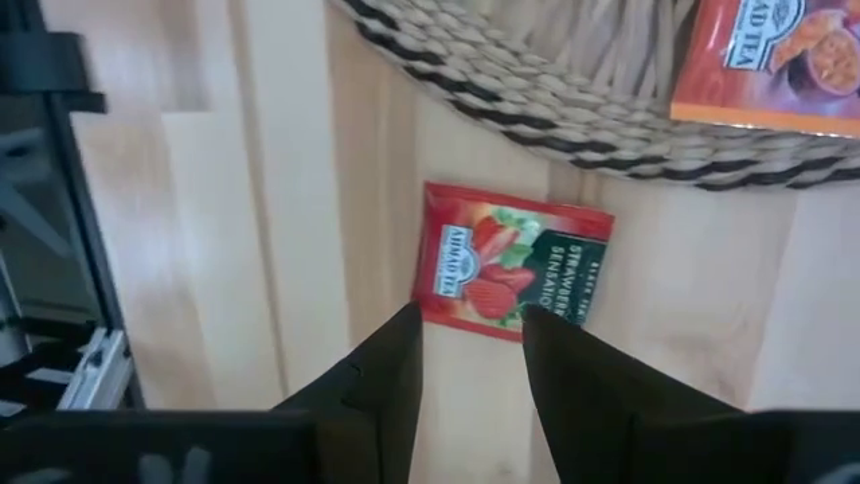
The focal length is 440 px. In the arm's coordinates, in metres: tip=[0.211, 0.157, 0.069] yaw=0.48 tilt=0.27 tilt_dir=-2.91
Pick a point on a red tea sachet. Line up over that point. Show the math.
Red tea sachet: pixel (512, 262)
Going straight down, the gripper lands at: (505, 239)
Gap right in the image ~ 0.003 m
Gap up in the image ~ -0.009 m
Image right, in the arm's axes = (cos(yaw), sin(yaw)) = (cos(0.48), sin(0.48)) = (0.887, 0.462)
Image up, in the arm's axes = (-sin(yaw), cos(yaw)) = (-0.462, 0.887)
Move = gap right * image right + gap up * image up = 0.003 * (0.887, 0.462) + (-0.009) * (-0.462, 0.887) = (0.007, -0.007) m
Target = tip + move = (0.211, 0.157) + (0.007, -0.007) = (0.218, 0.150) m
Length of the move = sqrt(0.007**2 + (-0.007)**2) = 0.010 m
Lined up to begin with (within 0.02 m)? 0.010 < 0.02, so yes
